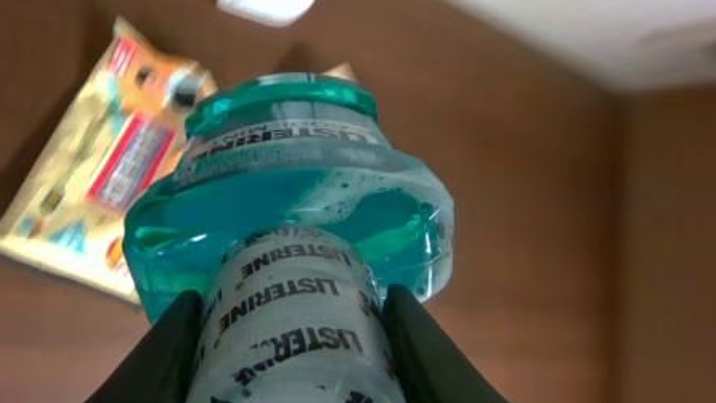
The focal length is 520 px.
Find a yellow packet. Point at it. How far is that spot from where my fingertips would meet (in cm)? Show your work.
Where the fingertips would meet: at (293, 315), depth: about 9.5 cm
Yellow packet: at (114, 146), depth: about 43.6 cm
Ahead = object depth - fingertip depth = 43.6 - 9.5 = 34.1 cm
Right of the fingertips: about -15.3 cm
Down from the fingertips: about -2.1 cm
Distance = sqrt(ahead^2 + right^2 + down^2) = sqrt(34.1^2 + (-15.3)^2 + (-2.1)^2) = 37.4 cm
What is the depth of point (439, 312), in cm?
68.9
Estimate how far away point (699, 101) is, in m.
0.930
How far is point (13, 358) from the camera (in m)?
0.414
